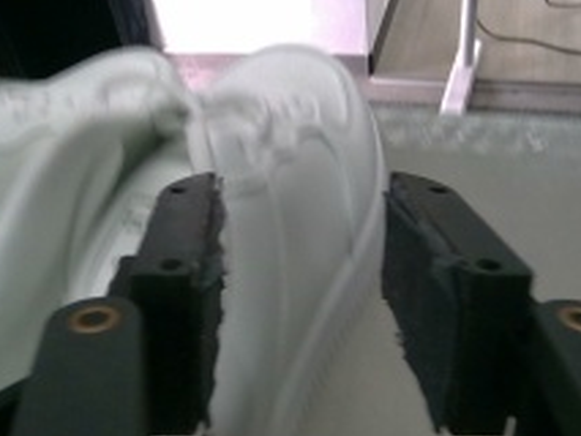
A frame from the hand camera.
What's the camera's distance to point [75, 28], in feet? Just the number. 5.0
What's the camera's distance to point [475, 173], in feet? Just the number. 0.9
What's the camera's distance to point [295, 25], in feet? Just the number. 6.0
